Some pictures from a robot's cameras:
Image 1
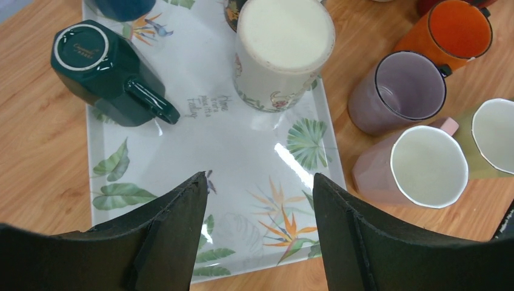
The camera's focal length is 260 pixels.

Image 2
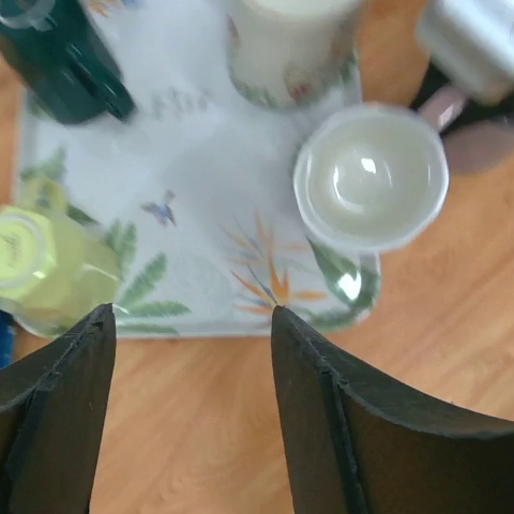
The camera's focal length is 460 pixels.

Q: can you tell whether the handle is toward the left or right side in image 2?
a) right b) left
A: b) left
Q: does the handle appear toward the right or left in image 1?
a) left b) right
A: a) left
